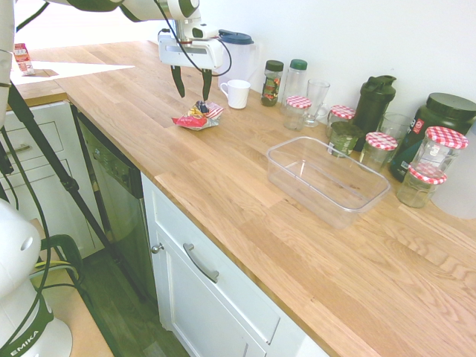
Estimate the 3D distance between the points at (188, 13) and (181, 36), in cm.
9.9
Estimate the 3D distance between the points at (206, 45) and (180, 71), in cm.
14.3
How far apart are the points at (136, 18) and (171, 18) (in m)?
0.083
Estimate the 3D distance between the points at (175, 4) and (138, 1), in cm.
8.2
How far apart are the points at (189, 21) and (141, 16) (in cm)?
12.1
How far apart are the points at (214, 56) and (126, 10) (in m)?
0.228
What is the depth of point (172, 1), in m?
0.628
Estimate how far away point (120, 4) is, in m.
0.634
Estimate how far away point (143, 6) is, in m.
0.644
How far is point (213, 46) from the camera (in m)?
0.753
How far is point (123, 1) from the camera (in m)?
0.625
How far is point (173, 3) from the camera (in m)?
0.631
